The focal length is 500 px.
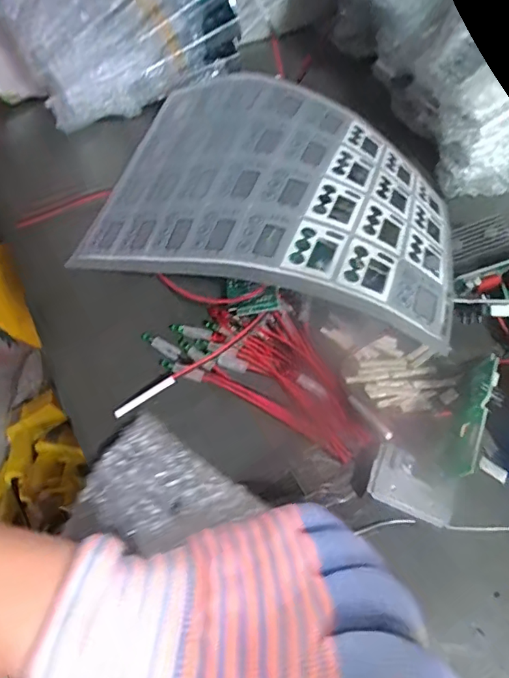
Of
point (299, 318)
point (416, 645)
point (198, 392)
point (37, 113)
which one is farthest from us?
point (37, 113)

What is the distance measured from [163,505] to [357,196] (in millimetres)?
217

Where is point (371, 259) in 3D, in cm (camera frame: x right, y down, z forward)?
(6.8, -4.6, 28.6)

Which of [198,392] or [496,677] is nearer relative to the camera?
[496,677]

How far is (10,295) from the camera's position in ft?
2.240

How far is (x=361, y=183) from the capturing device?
0.324 metres

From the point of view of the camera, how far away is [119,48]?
40.0cm

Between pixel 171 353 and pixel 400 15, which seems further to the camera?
pixel 400 15

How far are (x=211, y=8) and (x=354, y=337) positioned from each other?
1.001 feet

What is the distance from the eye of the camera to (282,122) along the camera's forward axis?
0.348m

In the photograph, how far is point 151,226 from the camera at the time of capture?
1.101 ft

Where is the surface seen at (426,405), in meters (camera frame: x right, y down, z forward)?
(0.107, 0.041, 0.309)

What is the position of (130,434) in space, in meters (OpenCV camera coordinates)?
(-0.070, 0.054, 0.279)

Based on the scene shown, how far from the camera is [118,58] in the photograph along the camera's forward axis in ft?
1.323

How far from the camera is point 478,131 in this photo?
0.365m

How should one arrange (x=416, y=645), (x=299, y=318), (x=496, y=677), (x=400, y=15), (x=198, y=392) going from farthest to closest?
(x=400, y=15), (x=299, y=318), (x=198, y=392), (x=496, y=677), (x=416, y=645)

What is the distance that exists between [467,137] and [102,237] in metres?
0.278

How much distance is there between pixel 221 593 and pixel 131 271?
0.694 feet

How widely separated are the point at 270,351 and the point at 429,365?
0.104 m

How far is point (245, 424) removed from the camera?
0.984 feet

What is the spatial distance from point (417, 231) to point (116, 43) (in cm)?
28.3

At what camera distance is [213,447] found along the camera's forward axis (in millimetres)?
293

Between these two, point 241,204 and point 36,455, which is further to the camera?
point 36,455
